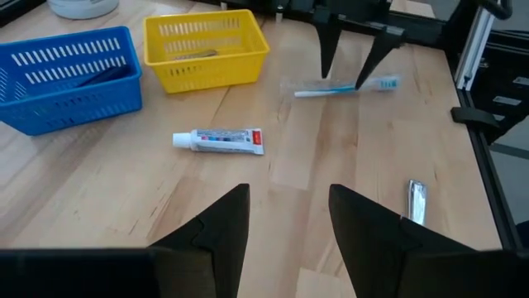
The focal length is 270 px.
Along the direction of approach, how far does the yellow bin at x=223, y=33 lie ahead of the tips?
around 35.4 centimeters
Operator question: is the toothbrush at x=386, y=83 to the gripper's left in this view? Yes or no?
no
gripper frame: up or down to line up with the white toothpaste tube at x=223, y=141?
down
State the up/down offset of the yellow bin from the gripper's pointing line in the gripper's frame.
up 8.6 centimeters
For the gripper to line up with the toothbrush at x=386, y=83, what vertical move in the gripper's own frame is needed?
up 1.6 centimeters
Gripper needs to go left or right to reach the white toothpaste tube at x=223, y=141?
left
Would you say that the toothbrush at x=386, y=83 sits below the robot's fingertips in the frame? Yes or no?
no
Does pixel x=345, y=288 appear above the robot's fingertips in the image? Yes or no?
no
